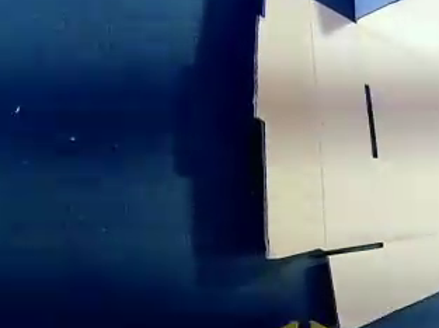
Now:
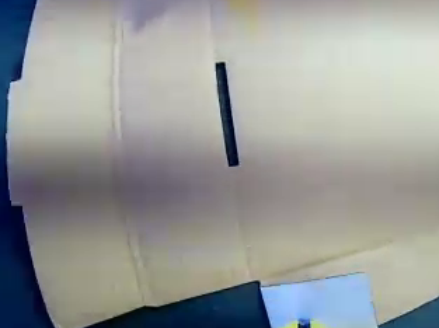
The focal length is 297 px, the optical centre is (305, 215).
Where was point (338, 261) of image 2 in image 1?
[414, 231]
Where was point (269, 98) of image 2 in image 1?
[389, 114]
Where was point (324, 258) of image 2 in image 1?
[408, 227]
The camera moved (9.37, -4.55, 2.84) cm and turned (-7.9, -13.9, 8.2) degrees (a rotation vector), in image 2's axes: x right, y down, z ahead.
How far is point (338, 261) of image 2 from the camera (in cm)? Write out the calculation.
Match in image 1: (414, 231)
Lens distortion: too large to triangulate
Estimated depth ≈ 12.7 cm
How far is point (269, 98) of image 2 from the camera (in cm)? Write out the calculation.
Match in image 1: (389, 114)
Lens distortion: too large to triangulate
Estimated depth ≈ 11.5 cm
